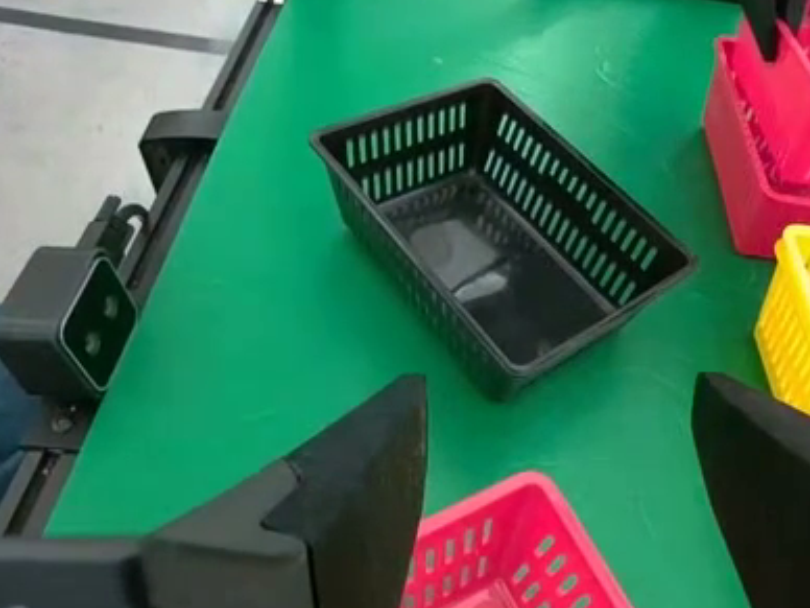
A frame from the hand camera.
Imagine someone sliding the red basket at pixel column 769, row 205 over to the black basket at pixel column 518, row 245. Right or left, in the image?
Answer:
left
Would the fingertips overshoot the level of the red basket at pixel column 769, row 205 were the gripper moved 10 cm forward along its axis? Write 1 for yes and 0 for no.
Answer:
0
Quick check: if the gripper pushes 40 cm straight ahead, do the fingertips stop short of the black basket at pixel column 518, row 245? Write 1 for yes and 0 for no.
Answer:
0
